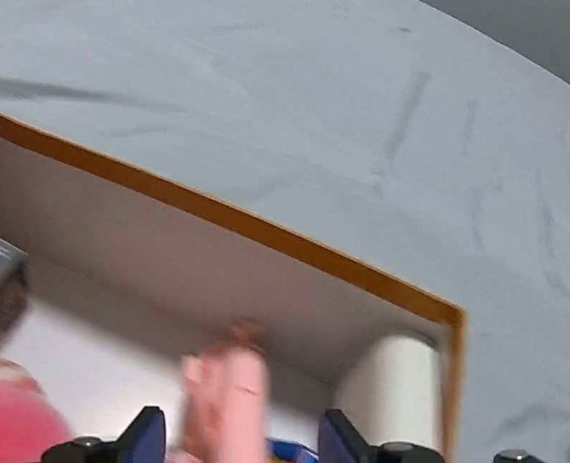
**Question:** Distance of the pink pencil case at (236,420) from the lens? Give it in m.
**Answer:** about 0.23 m

**Question:** Report the depth value at the box at (225,214). Give it in m.
**Answer:** about 0.25 m

**Question:** how far away is point (137,357) from the camera in this shot
Give it in m.
**Answer:** about 0.29 m

**Question:** distance camera point (95,280)
Give it in m.
**Answer:** about 0.32 m

**Question:** Roughly how far is the pink pencil case at (236,420) from the box at (225,214) in the actual scene? Give it in m.
**Answer:** about 0.10 m

**Question:** Depth of point (457,315) from the viewer? Give it in m.
**Answer:** about 0.25 m

